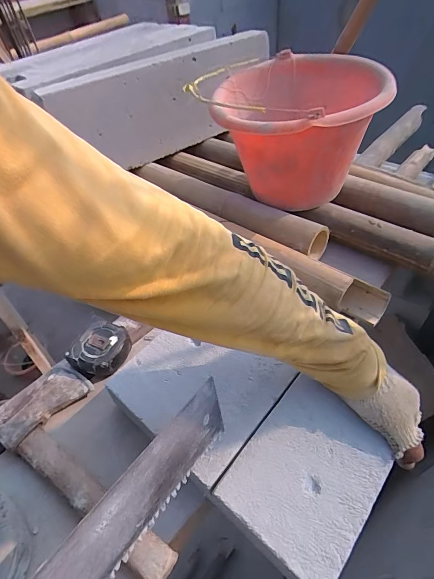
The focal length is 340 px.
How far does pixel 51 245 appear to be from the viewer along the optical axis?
0.599 feet

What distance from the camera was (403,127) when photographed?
38.05 inches

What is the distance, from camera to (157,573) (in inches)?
13.11

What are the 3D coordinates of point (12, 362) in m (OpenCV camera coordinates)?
(-1.371, 0.491, 2.270)

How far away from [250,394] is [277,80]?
1.771 feet

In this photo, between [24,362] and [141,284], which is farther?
[24,362]

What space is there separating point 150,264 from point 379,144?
2.914 feet

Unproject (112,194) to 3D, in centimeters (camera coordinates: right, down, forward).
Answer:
(-6.3, -5.7, 20.3)

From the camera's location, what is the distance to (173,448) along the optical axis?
0.28 m

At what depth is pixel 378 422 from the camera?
1.140 feet

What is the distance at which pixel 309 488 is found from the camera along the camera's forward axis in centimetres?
33.7

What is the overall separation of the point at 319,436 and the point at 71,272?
1.013ft

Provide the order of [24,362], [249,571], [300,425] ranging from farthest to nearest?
[24,362]
[249,571]
[300,425]

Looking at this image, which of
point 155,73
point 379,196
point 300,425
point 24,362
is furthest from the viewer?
point 24,362

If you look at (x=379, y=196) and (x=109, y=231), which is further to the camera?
(x=379, y=196)

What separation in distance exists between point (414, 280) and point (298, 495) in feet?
3.10

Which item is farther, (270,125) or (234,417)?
(270,125)

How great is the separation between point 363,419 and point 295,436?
7.4cm

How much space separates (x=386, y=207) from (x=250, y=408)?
0.48 metres

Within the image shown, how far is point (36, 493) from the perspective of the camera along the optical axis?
1.390 feet

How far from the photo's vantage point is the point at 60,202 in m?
0.18

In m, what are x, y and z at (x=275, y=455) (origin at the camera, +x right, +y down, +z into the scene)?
(0.061, 0.175, 0.357)

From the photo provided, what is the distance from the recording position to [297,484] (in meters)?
0.34
